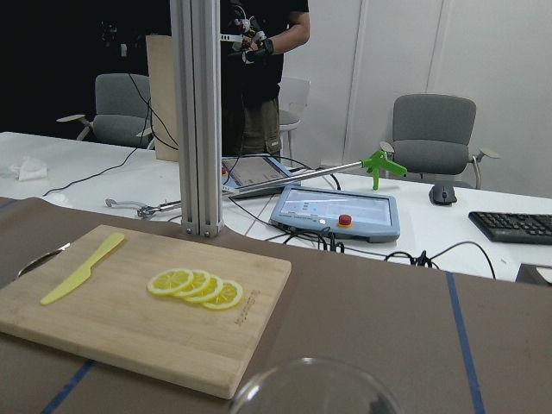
How much distance separates the camera from point (418, 36)? [m] Answer: Around 2.191 meters.
Can you tell how far point (462, 304) is from the camera? [m] Answer: Around 0.541 meters.
Tell me the distance from the viewpoint to point (354, 227). [m] Answer: Around 0.893 meters.
Is the camera closer to point (120, 186) than to point (528, 101)? Yes or no? Answer: Yes.
Is the distance from the camera to point (90, 200) greater than the distance to point (243, 266)? Yes or no? Answer: Yes.
Estimate the distance that separates point (354, 227) and point (418, 36). [m] Answer: Around 1.735 meters.
Between point (462, 304) and point (528, 101), what's the distance? [m] Answer: Around 2.133 meters.
